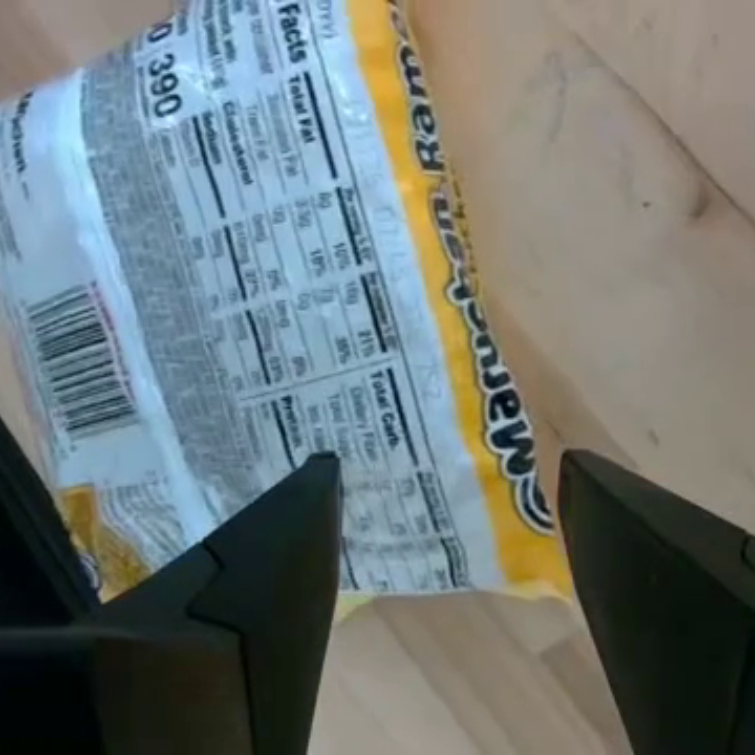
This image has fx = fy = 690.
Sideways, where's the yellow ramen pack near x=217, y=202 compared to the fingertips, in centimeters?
4.3 centimeters to the left
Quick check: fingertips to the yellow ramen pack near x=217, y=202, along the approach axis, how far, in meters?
around 0.028 meters
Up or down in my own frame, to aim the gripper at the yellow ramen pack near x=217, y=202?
up
